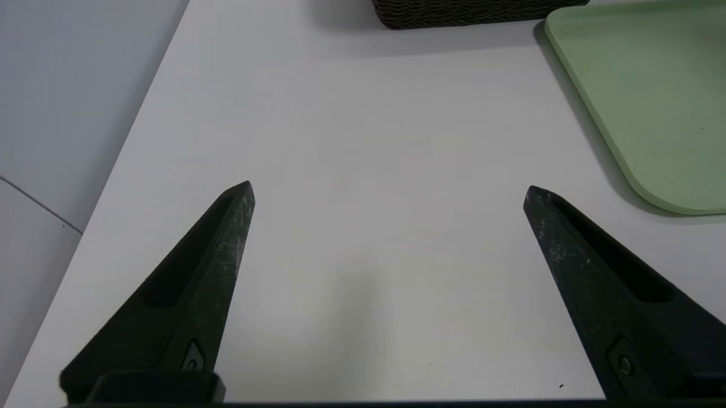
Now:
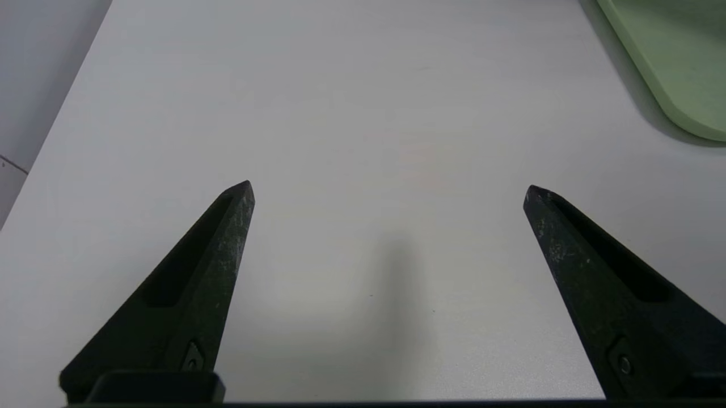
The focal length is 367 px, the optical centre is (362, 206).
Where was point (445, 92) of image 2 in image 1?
[440, 163]
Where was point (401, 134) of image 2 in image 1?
[403, 201]
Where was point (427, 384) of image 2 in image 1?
out of view
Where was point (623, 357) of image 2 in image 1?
on the gripper
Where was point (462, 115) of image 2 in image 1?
[455, 184]
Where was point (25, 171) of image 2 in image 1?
[80, 231]
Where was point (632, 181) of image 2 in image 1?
hidden
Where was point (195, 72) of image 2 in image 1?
[225, 142]
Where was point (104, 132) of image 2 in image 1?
[147, 196]
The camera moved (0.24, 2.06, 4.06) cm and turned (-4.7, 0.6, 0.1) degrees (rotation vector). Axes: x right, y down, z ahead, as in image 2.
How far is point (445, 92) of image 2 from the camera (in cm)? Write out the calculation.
In image 1: (440, 163)
Lens distortion: small
Corrected for the turn = (440, 163) rotated by (4.7, -0.6, -0.1) degrees = (437, 132)
Disparity in y = 132 − 92 = 40 px
Pixels from centre = 132 − 206 = -74 px
Depth = (focal length × move down − pixels from centre × move ahead) ÷ disparity = (367 × 2.06 − (-74) × 4.06) ÷ 40 = (756.02 − (-300.44)) ÷ 40 = 1056.46 ÷ 40 = 26.4 cm
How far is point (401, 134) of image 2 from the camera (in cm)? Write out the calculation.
In image 1: (403, 201)
Lens distortion: small
Corrected for the turn = (403, 201) rotated by (4.7, -0.6, -0.1) degrees = (399, 171)
Disparity in y = 171 − 134 = 37 px
Pixels from centre = 171 − 206 = -35 px
Depth = (focal length × move down − pixels from centre × move ahead) ÷ disparity = (367 × 2.06 − (-35) × 4.06) ÷ 37 = (756.02 − (-142.1)) ÷ 37 = 898.12 ÷ 37 = 24.3 cm
